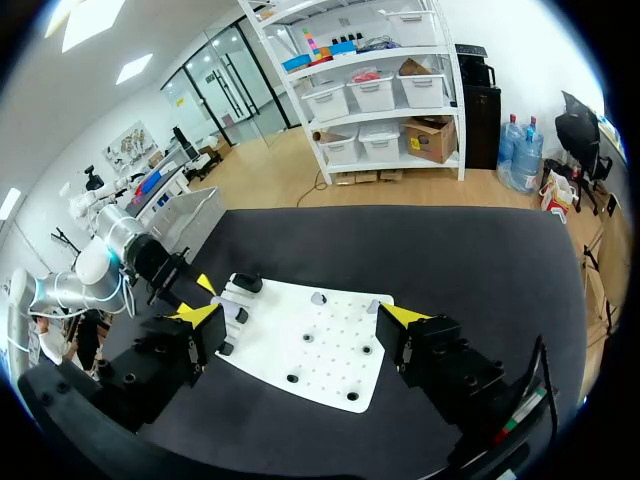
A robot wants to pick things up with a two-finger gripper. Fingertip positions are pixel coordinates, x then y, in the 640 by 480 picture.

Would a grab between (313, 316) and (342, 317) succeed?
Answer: No

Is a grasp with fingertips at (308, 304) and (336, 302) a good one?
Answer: Yes

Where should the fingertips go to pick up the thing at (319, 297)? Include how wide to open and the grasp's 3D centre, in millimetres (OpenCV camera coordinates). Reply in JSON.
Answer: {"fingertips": [[304, 305], [340, 302]], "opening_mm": 54, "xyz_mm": [20, 99, 286]}

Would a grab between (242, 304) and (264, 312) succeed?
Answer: No

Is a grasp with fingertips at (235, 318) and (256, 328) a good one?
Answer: Yes

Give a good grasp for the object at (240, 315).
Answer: [[237, 332], [257, 305]]

